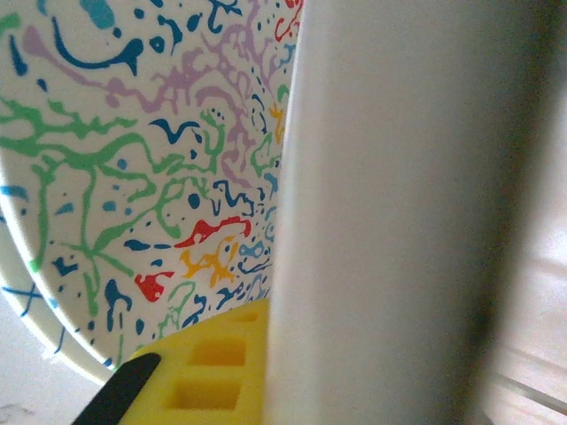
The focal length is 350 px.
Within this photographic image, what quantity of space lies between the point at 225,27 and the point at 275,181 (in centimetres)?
6.8

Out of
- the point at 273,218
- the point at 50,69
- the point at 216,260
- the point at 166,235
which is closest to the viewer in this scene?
the point at 50,69

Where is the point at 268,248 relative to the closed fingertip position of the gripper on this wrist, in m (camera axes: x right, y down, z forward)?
(-0.007, -0.012, 0.070)

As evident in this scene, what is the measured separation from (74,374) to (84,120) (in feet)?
0.246

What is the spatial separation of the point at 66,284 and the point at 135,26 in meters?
0.058

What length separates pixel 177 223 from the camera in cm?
10.8

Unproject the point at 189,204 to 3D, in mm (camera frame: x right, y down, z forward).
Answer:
(-29, -2, 110)

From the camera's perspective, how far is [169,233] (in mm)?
106

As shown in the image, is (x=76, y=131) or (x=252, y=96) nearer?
(x=76, y=131)

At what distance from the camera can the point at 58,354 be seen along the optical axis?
0.267ft

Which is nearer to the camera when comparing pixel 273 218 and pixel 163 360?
pixel 163 360

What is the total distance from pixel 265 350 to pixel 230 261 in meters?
0.075

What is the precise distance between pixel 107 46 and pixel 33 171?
3.1cm

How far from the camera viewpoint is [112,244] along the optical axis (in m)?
0.086

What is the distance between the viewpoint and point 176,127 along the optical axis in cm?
9.6

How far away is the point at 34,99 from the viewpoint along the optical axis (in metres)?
0.060

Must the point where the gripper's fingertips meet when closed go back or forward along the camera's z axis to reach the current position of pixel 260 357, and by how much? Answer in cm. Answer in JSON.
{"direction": "back", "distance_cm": 3.1}

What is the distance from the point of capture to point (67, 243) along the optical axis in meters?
0.072

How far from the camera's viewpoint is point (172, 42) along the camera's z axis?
86 mm

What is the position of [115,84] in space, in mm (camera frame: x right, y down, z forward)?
(-37, -28, 76)

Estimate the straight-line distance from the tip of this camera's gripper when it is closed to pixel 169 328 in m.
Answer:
0.043

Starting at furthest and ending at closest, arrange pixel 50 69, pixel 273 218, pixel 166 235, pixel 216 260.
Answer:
pixel 273 218
pixel 216 260
pixel 166 235
pixel 50 69

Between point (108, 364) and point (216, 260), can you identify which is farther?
point (216, 260)

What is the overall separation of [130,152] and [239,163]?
0.047 m

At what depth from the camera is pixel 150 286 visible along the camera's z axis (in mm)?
102

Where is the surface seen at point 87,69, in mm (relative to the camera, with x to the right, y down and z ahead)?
(-39, -28, 69)
